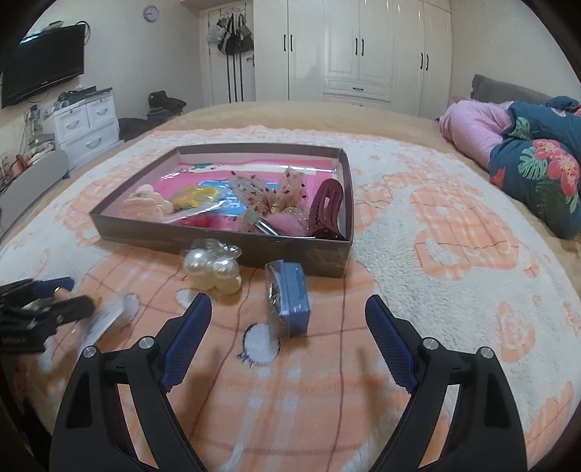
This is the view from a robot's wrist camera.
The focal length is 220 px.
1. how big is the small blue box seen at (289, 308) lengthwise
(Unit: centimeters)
I'd put the small blue box seen at (289, 308) at 4.9 centimeters.
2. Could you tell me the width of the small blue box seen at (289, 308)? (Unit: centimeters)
I'd estimate 2.5 centimeters.
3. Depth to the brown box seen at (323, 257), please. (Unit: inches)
It's roughly 6.5 inches from the lens.
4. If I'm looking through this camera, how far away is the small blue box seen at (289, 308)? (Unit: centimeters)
I'd estimate 12.3 centimeters.
